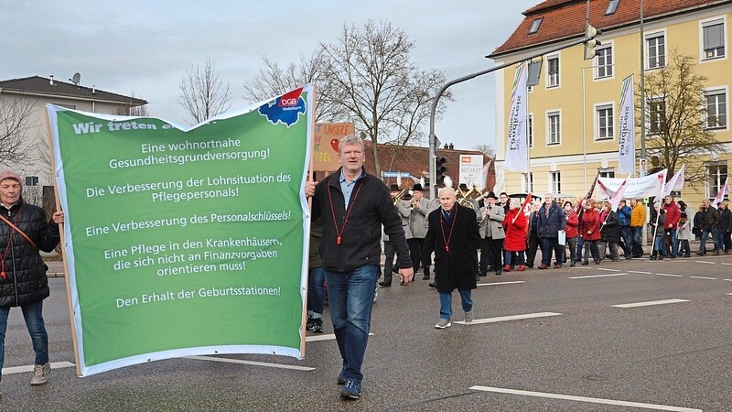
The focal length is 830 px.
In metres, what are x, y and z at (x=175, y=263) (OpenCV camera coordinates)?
(-1.61, 0.48, 7.00)

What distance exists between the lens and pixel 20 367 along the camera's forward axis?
7.91 meters

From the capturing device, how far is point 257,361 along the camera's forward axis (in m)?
7.92

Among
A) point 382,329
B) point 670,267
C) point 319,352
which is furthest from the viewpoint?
point 670,267

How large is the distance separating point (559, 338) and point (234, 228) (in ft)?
13.8

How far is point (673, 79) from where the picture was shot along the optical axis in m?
41.4

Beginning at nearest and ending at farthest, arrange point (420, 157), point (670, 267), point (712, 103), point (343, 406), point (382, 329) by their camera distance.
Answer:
point (343, 406) → point (382, 329) → point (670, 267) → point (712, 103) → point (420, 157)

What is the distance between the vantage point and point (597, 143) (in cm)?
4794

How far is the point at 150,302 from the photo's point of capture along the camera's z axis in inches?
274

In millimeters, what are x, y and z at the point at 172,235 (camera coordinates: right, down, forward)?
(-1636, 251, 7000)

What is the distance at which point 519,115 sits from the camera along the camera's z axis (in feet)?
94.5

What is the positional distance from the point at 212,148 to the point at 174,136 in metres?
0.34

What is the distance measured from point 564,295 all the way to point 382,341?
591cm

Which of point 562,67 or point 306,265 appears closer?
point 306,265

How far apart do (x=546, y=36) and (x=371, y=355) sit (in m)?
44.9

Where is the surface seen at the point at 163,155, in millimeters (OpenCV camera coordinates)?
(-1719, -431, 7023)

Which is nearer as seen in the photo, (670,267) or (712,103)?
(670,267)

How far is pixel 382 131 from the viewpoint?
50375 millimetres

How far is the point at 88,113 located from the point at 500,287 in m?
10.2

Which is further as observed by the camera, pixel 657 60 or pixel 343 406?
pixel 657 60

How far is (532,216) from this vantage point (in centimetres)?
2136

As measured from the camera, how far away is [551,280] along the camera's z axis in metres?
17.1

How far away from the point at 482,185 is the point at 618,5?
89.4 ft
